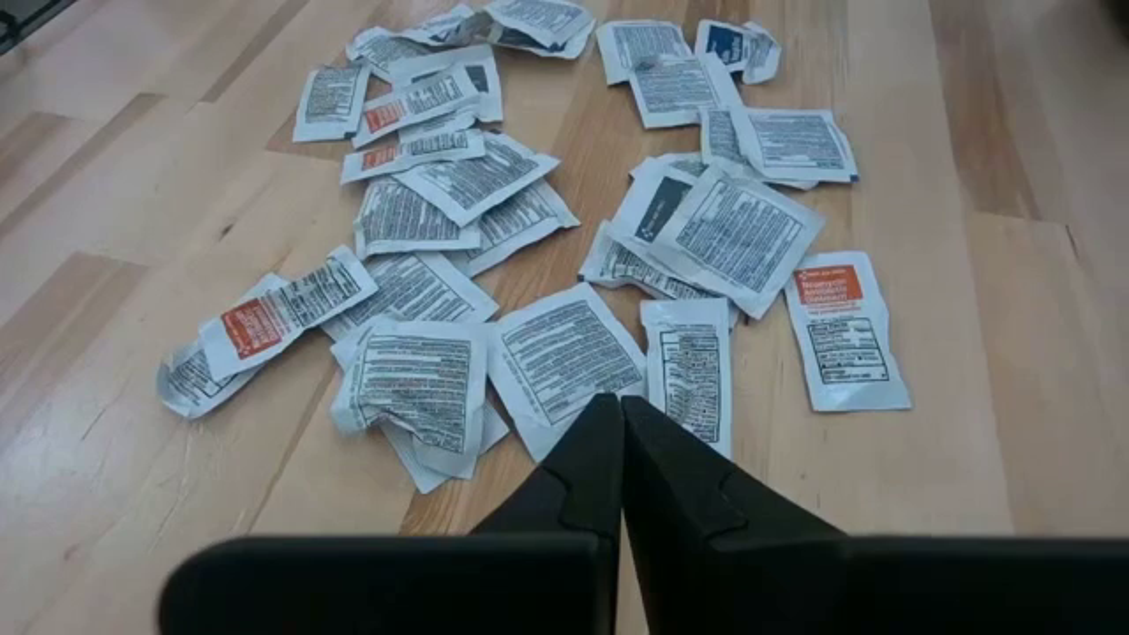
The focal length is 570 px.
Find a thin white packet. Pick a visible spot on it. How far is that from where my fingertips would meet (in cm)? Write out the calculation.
Where the fingertips would meet: pixel (619, 417), depth ~ 10.9 cm
Thin white packet: pixel (683, 323), depth ~ 20.2 cm
Forward = object depth - fingertip depth = 20.2 - 10.9 = 9.3 cm
Right of the fingertips ~ 3.2 cm
Down from the fingertips ~ -1.7 cm
Straight-line distance = sqrt(forward**2 + right**2 + down**2) = sqrt(9.3**2 + 3.2**2 + (-1.7)**2) = 10.0 cm
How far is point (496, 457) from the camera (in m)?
0.180
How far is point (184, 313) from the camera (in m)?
0.214
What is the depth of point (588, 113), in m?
0.272
